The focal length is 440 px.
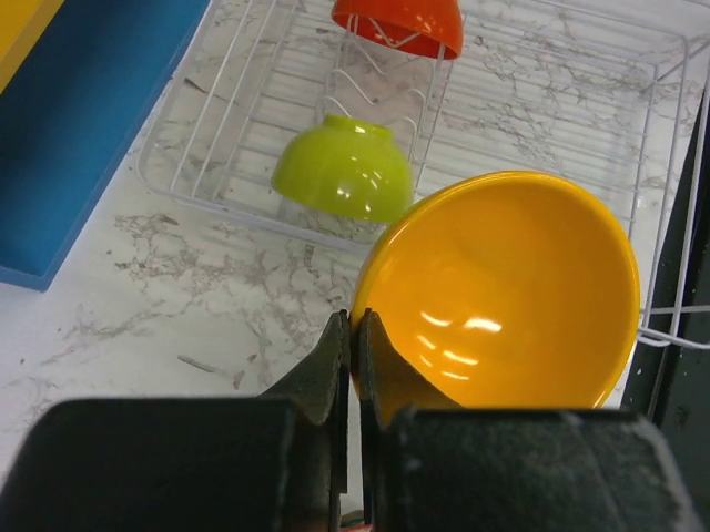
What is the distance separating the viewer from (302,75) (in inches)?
17.35

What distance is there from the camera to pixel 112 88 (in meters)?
0.43

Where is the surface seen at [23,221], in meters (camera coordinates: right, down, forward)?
(-0.312, -0.043, 0.397)

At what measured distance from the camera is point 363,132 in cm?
29.6

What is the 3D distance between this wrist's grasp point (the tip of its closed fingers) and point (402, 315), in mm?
35

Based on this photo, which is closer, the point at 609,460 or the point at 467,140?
the point at 609,460

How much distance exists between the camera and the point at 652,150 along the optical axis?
41.8 cm

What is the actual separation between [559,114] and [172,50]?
1.294ft

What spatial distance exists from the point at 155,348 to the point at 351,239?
19.8 cm

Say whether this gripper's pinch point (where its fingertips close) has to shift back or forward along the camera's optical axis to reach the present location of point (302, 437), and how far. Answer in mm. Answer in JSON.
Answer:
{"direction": "back", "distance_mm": 106}

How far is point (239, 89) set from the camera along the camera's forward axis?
43.8cm

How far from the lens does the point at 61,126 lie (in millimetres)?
419

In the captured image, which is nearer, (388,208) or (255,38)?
(388,208)

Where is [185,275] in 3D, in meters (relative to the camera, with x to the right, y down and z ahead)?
(-0.160, 0.007, 0.395)

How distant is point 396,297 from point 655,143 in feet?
1.27

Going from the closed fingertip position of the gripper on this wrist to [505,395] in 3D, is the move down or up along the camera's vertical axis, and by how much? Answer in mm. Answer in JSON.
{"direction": "down", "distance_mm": 35}

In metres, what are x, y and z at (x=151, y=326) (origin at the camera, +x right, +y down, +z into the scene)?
(-0.187, 0.052, 0.385)

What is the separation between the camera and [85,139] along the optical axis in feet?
1.36

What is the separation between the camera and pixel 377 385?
84 millimetres

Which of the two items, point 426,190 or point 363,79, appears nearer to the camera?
point 426,190

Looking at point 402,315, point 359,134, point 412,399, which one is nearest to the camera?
point 412,399

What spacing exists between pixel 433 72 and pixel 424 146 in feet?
0.27

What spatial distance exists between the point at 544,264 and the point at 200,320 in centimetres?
30.4

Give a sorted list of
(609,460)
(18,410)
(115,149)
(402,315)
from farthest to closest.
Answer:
(115,149), (18,410), (402,315), (609,460)

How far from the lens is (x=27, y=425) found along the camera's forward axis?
0.37 metres

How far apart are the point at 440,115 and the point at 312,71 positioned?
0.455 ft

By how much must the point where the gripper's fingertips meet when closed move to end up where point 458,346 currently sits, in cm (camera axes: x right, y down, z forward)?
(4.4, 1.5, 3.8)
